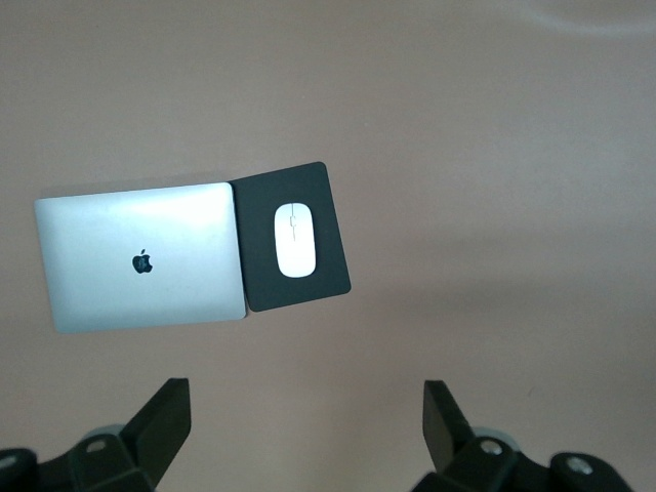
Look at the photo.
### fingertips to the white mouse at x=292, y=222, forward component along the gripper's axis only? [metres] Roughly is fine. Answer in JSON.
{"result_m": 0.44}

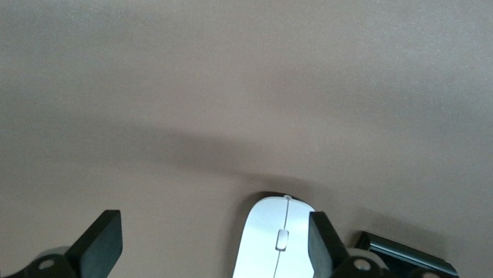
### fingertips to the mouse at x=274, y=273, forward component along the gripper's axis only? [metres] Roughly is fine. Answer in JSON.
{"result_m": 0.06}

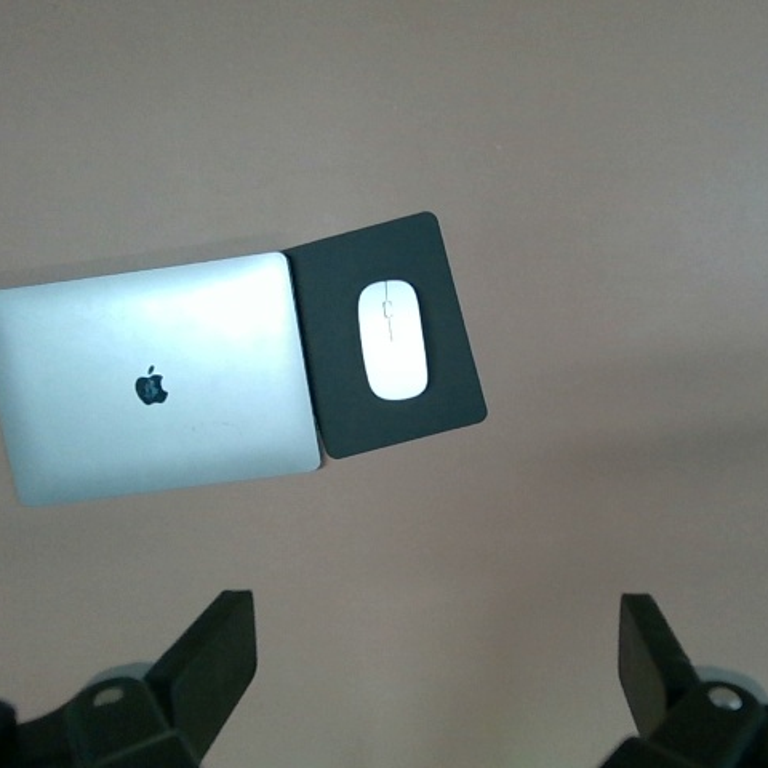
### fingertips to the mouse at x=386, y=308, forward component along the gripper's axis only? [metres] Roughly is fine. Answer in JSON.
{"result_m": 0.43}

